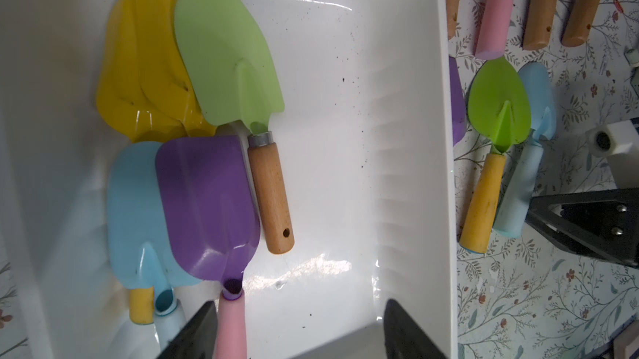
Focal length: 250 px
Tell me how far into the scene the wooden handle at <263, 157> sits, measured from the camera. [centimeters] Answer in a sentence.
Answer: Measured from the camera, the wooden handle at <263, 157> is 17.2 cm away.
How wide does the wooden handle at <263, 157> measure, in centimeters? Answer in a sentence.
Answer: To fit around the wooden handle at <263, 157>, the fingers should spread 2.1 cm.
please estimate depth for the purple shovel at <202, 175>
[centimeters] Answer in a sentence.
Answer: The purple shovel at <202, 175> lies at roughly 15.4 cm from the camera.
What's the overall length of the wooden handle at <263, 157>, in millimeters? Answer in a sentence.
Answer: Measured along its longest side, the wooden handle at <263, 157> is about 77 mm.
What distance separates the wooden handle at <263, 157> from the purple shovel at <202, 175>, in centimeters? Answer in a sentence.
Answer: A string stretched from the wooden handle at <263, 157> to the purple shovel at <202, 175> would measure 4.2 cm.
